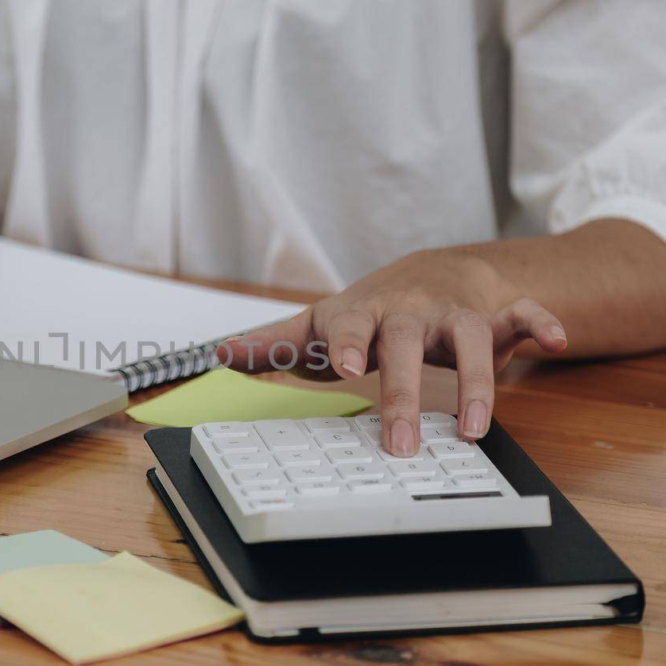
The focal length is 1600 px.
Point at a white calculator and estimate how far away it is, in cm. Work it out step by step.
Pixel: (354, 481)
Edge pixels: (197, 463), (547, 499)
Size in pixels = √((547 - 197)² + (499 - 463)²) = 352 px
Real size ≈ 12.9 cm
Distance from the camera = focal length × real size / size in pixels = 1600 × 12.9 / 352 = 58.6 cm
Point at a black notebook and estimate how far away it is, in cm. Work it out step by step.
Pixel: (403, 566)
Edge pixels: (189, 544), (639, 585)
Size in pixels = √((639 - 189)² + (585 - 544)²) = 452 px
Real size ≈ 15.8 cm
Distance from the camera = focal length × real size / size in pixels = 1600 × 15.8 / 452 = 55.9 cm
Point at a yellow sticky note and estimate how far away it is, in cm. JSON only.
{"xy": [102, 605], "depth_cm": 56.3}
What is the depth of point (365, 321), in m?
0.70
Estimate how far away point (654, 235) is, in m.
0.91
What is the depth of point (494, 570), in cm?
55.9
